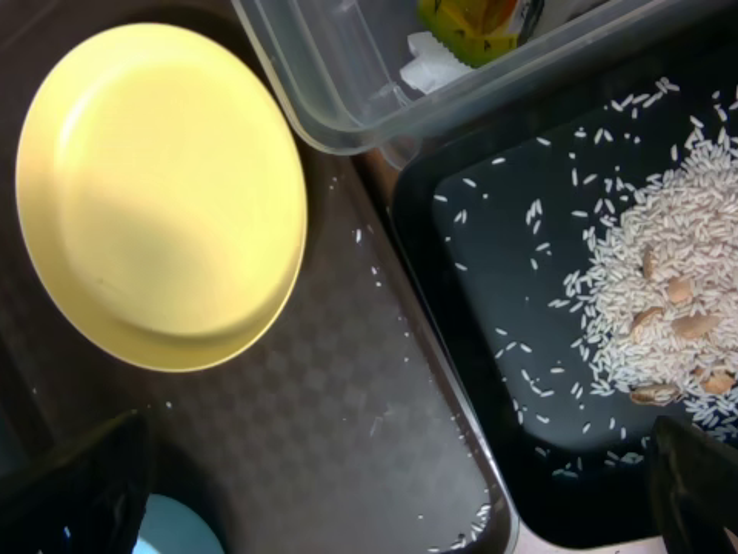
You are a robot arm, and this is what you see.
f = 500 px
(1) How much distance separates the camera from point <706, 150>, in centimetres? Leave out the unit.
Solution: 20.5
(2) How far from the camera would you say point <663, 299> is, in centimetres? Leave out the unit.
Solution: 21.9
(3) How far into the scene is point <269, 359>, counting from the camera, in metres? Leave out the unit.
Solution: 0.290
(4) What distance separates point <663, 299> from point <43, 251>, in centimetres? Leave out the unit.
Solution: 34.2
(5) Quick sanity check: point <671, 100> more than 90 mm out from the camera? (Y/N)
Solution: Y
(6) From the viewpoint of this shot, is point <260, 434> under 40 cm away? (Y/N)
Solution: Y
